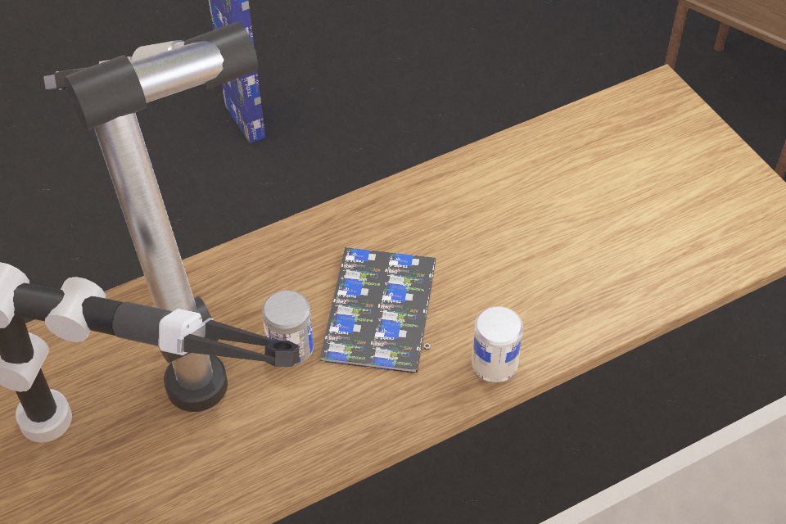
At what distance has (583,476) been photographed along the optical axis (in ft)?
9.16

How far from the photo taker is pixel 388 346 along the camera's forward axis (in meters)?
1.95

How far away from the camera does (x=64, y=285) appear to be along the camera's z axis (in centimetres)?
164.1

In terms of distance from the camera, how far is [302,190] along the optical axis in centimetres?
334.2

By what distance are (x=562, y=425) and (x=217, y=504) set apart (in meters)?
1.27

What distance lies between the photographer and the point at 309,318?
1875 mm

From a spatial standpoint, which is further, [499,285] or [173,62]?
[499,285]

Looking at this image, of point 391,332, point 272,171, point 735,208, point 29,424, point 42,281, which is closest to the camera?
point 29,424

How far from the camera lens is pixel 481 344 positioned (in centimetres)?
184.8

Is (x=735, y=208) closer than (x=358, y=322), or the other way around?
(x=358, y=322)

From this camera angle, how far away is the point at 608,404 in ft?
9.55

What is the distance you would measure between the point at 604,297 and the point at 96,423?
0.84m

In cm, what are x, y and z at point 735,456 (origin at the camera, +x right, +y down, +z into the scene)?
(40.5, 23.0, 143.5)

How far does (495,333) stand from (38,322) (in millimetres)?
751

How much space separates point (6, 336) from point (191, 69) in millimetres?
443

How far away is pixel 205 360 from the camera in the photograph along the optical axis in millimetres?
1832

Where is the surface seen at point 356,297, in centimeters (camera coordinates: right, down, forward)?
(-6.0, 5.9, 200.6)
